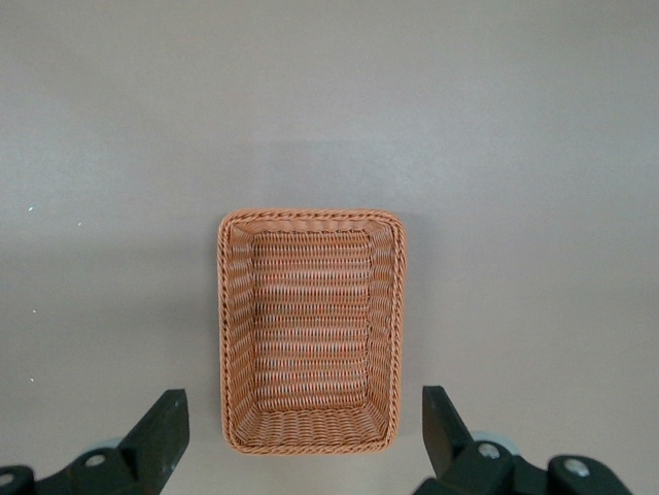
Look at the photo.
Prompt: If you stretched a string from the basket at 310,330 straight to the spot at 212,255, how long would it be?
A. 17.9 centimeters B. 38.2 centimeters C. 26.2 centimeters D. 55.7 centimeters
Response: A

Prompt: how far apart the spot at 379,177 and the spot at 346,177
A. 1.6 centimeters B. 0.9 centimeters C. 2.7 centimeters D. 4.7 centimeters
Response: D

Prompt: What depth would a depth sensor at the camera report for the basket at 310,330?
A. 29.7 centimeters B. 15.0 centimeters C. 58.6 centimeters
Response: C

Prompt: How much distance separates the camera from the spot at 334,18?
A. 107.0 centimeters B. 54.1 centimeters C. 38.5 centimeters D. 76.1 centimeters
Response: B

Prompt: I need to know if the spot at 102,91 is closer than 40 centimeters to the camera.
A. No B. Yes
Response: A

